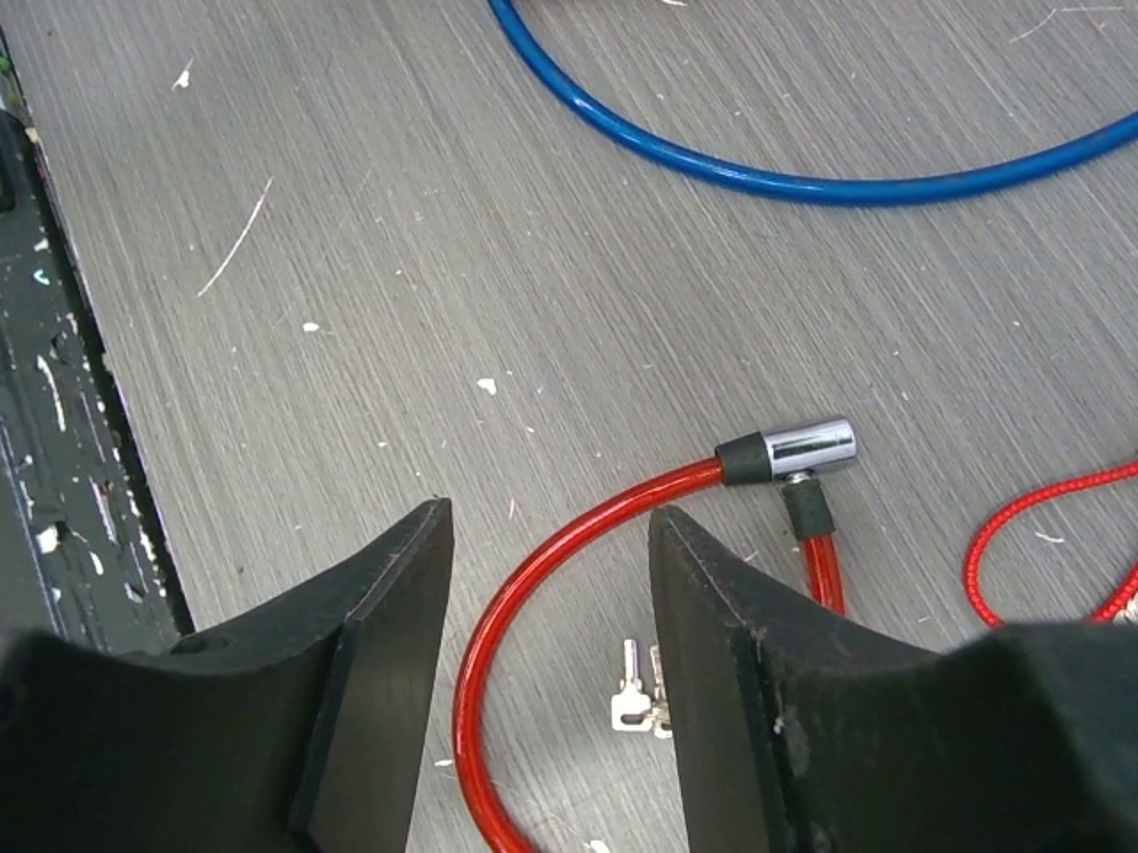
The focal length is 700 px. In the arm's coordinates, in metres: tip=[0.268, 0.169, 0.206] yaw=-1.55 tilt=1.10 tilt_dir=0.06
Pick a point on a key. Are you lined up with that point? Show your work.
Key: at (630, 702)
Where the gripper would land if it went straight down: (593, 561)
Gap right in the picture ≈ 0.017 m
Gap up in the picture ≈ -0.064 m
Picture right, in the arm's axes = (cos(yaw), sin(yaw)) = (cos(-1.55), sin(-1.55)) = (0.021, -1.000)
Picture up, in the arm's axes = (-sin(yaw), cos(yaw)) = (1.000, 0.021)
Move = gap right * picture right + gap up * picture up = 0.017 * (0.021, -1.000) + (-0.064) * (1.000, 0.021) = (-0.064, -0.018) m
New position = tip + move = (0.268, 0.169) + (-0.064, -0.018) = (0.204, 0.151) m
Length of the move = sqrt((-0.064)^2 + (-0.018)^2) = 0.066 m
Lined up (within 0.02 m)? 0.066 >= 0.02, so no
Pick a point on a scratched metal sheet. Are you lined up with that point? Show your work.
Scratched metal sheet: at (464, 239)
Where the gripper would land if it went straight down: (593, 561)
Gap right in the picture ≈ -0.066 m
Gap up in the picture ≈ 0.172 m
Picture right, in the arm's axes = (cos(yaw), sin(yaw)) = (cos(-1.55), sin(-1.55)) = (0.021, -1.000)
Picture up, in the arm's axes = (-sin(yaw), cos(yaw)) = (1.000, 0.021)
Move = gap right * picture right + gap up * picture up = -0.066 * (0.021, -1.000) + 0.172 * (1.000, 0.021) = (0.171, 0.070) m
New position = tip + move = (0.268, 0.169) + (0.171, 0.070) = (0.439, 0.239) m
Length of the move = sqrt(0.171^2 + 0.070^2) = 0.185 m
Lined up (within 0.02 m)? 0.185 >= 0.02, so no
